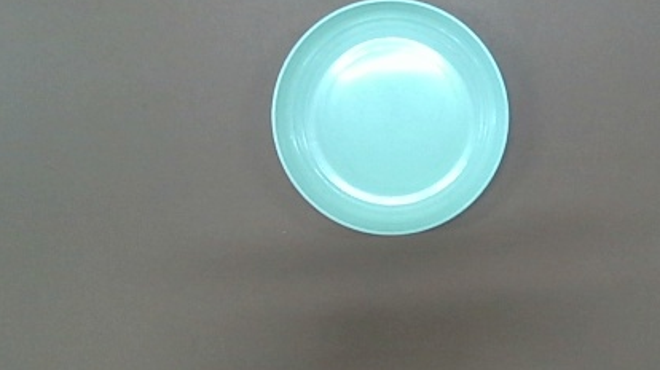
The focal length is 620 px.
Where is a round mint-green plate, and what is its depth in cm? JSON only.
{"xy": [389, 115], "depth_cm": 53.3}
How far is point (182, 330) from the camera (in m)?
0.558
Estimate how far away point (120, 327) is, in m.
0.558
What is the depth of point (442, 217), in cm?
52.4
